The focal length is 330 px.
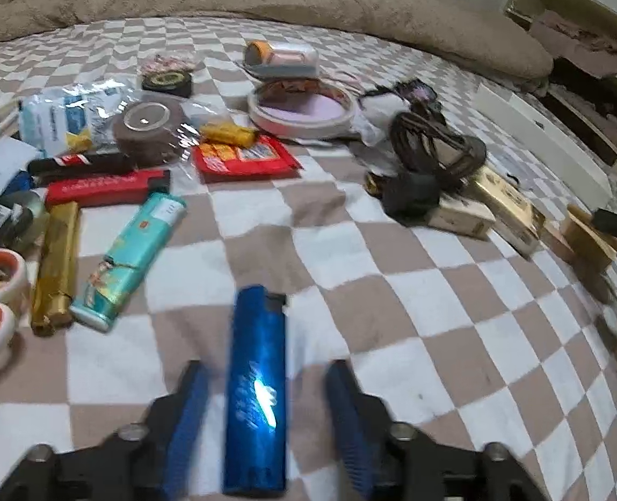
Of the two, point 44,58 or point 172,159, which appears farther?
point 44,58

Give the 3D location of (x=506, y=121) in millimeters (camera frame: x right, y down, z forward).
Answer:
(366, -241, 493)

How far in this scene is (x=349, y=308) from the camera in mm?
148

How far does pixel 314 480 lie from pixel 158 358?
73 millimetres

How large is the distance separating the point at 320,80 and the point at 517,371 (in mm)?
273

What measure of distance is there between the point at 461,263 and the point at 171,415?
0.597 feet

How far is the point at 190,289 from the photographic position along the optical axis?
0.14 metres

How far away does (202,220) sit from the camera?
0.17 metres

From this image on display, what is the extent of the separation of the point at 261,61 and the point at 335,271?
0.881 feet

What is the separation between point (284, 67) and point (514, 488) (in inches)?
11.48

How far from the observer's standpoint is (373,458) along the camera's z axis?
0.07 metres

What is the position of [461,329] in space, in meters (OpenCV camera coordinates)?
(0.081, 0.039, 0.157)

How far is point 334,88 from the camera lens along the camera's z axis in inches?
10.79

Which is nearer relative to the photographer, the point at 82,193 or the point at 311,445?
the point at 311,445

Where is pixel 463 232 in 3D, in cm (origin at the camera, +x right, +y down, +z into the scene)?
(10.9, -1.5, 21.5)

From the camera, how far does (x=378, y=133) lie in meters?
0.23

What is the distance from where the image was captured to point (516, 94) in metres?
0.91

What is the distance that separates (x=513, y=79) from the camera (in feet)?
2.96

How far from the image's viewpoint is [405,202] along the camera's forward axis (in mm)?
197

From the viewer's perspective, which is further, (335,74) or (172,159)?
(335,74)

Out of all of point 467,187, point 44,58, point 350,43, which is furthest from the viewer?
point 350,43

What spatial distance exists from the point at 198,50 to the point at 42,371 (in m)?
0.42

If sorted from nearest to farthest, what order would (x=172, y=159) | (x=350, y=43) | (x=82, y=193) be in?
(x=82, y=193) → (x=172, y=159) → (x=350, y=43)
